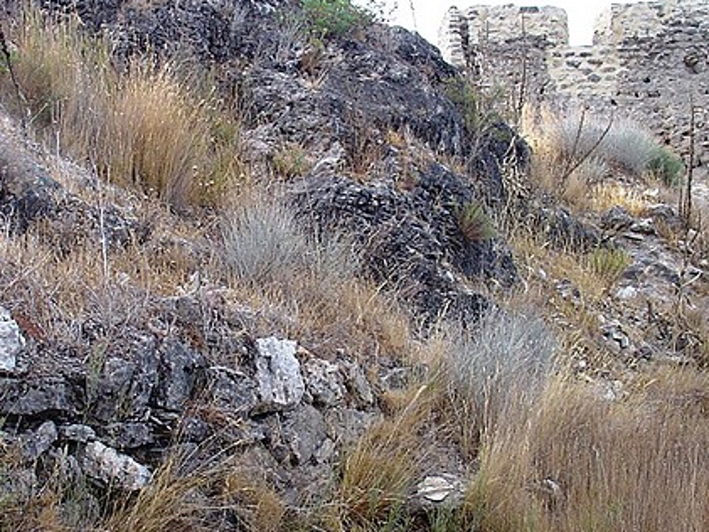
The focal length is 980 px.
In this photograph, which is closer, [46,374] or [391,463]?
[46,374]

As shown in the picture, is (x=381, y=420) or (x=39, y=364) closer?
(x=39, y=364)

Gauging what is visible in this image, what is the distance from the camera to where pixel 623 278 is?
324 inches

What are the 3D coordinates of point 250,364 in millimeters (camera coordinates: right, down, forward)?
(-471, 443, 4351)

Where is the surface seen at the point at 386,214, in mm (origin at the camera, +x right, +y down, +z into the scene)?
(202, -332, 6423)

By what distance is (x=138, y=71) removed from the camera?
659 cm

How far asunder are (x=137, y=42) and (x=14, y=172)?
2.42 meters

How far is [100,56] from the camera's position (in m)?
6.61

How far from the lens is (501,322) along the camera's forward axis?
589 cm

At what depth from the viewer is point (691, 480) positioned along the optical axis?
15.2 ft

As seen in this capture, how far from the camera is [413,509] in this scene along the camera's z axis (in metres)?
4.35

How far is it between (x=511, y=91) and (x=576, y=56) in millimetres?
2746

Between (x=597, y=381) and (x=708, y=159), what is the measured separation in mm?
9660

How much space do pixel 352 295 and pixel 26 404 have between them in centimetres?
234

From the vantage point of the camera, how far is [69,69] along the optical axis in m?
6.26

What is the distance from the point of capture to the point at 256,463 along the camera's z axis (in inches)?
160

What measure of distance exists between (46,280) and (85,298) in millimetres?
186

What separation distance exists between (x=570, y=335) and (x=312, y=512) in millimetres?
3189

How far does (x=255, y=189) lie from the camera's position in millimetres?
6247

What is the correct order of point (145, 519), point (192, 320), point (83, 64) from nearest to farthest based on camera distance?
point (145, 519) → point (192, 320) → point (83, 64)

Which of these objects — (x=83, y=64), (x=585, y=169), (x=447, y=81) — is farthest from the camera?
(x=585, y=169)

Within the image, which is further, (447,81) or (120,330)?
(447,81)

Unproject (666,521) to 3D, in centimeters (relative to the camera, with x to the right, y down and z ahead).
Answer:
(136, 112, 436)
